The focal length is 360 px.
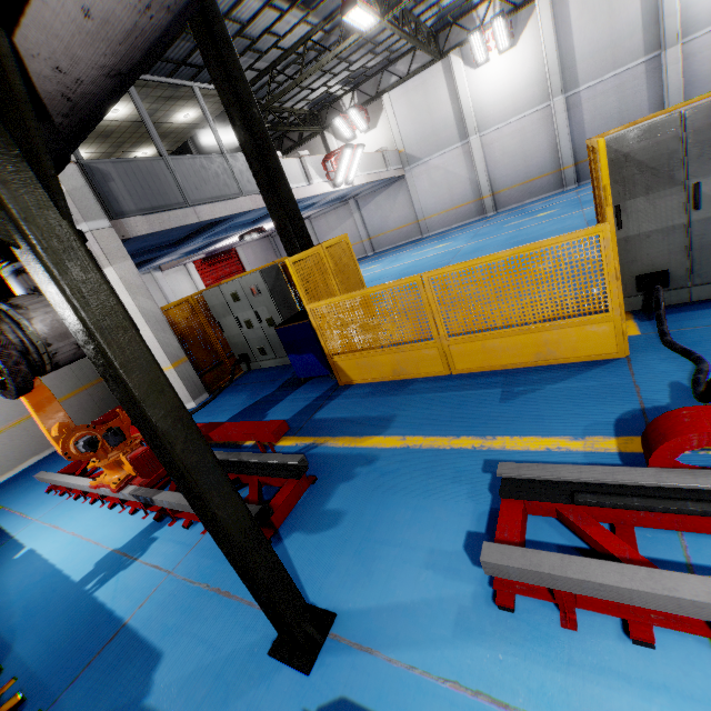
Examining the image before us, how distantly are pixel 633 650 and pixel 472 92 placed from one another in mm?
22366

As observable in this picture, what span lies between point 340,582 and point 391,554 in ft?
1.45

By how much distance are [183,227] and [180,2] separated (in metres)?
8.91

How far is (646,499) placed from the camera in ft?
7.00

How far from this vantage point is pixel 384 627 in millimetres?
2318

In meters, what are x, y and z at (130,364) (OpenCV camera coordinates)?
(-1.06, 0.04, 1.68)

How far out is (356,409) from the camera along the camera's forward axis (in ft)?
16.9

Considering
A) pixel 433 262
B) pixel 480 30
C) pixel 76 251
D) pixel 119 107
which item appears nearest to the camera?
pixel 76 251

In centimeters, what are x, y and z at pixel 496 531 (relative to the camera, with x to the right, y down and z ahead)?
(95, 119, 239)

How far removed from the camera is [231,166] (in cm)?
1027

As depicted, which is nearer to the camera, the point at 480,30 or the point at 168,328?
the point at 168,328

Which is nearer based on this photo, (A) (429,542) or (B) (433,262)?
(A) (429,542)

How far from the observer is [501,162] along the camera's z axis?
1881 cm

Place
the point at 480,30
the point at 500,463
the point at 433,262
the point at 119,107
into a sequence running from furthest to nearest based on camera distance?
the point at 480,30, the point at 433,262, the point at 119,107, the point at 500,463

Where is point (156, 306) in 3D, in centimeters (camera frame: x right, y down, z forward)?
(-426, -106, 759)

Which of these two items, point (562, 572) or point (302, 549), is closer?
point (562, 572)

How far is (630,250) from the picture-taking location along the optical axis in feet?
14.8

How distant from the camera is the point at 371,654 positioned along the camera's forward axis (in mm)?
2199

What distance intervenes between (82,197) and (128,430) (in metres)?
4.75

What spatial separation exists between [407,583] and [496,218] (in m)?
19.1

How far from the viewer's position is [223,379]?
29.1 feet

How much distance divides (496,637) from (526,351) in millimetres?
3207

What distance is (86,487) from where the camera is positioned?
5.27 m
